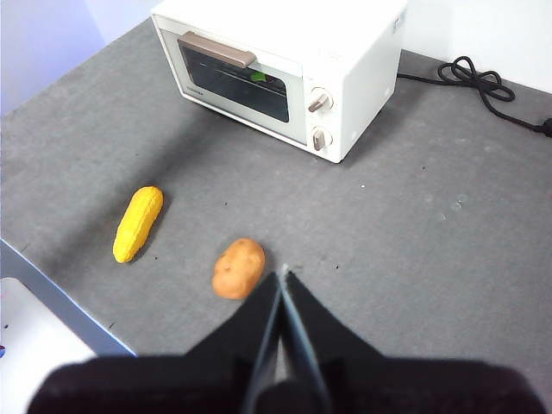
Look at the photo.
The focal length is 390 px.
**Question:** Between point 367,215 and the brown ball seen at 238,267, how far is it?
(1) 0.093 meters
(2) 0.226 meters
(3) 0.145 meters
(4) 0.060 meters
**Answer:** (2)

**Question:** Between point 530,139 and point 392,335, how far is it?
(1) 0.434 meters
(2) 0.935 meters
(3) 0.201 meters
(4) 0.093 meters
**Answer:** (1)

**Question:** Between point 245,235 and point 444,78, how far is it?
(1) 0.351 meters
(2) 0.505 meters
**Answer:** (2)

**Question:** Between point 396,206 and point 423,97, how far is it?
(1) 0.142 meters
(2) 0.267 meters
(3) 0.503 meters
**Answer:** (2)

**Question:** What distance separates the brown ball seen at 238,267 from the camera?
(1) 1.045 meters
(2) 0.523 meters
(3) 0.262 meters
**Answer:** (2)

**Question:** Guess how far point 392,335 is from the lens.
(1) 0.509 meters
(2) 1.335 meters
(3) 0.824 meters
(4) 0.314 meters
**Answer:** (1)

